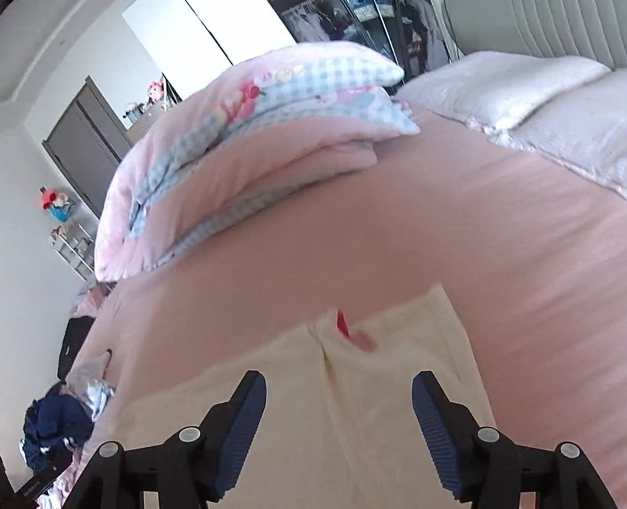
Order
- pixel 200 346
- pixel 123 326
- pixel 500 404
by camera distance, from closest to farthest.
pixel 500 404 → pixel 200 346 → pixel 123 326

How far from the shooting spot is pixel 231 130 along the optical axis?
587 mm

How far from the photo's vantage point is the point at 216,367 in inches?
12.79

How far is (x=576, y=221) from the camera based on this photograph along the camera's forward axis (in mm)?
219

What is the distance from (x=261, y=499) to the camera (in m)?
0.173

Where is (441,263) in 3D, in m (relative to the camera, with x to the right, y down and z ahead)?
(0.126, 0.007, 0.275)

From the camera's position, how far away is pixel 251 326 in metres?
0.348

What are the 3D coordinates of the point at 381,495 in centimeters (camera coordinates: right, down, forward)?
(4.1, 15.5, 14.1)

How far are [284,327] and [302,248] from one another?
0.461 feet

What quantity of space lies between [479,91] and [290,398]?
70.6cm

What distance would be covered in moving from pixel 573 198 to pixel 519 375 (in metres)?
0.238

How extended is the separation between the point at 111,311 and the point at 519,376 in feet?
3.352

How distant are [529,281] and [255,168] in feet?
1.706

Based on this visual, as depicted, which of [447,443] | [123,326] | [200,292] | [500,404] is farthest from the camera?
[123,326]

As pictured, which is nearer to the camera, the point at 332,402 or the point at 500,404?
the point at 500,404

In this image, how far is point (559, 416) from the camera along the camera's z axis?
0.388ft

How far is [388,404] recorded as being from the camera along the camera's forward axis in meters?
0.193

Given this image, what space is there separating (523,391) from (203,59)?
6.574 ft

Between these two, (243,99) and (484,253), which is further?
(243,99)

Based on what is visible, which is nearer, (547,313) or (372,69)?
(547,313)

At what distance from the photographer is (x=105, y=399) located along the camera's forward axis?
41.9 centimetres

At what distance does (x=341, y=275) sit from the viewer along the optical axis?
33.5 cm

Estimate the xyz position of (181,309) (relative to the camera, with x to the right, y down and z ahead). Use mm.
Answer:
(-238, 91, 489)
